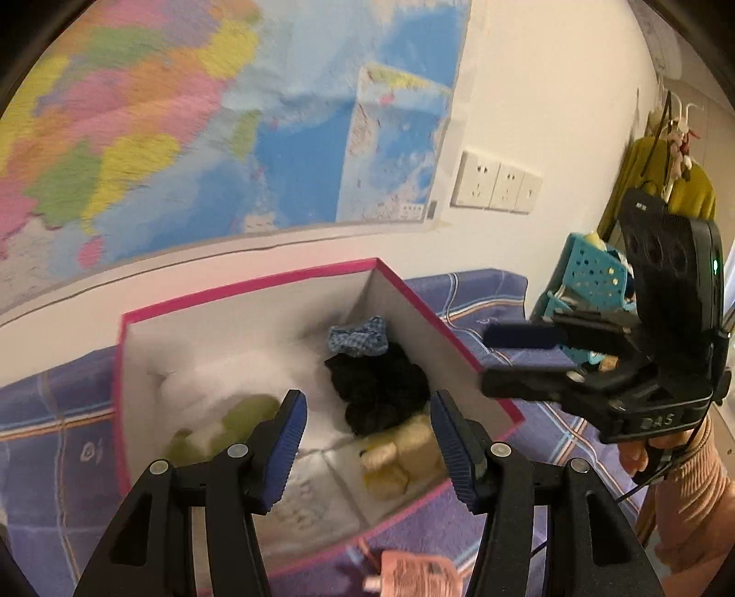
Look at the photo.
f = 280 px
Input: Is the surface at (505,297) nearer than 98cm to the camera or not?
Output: yes
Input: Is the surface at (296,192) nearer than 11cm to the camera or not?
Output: no
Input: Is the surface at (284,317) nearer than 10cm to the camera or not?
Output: no
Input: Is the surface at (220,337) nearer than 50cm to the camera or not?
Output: yes
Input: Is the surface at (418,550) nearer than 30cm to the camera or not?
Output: yes
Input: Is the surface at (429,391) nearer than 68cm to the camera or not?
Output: yes
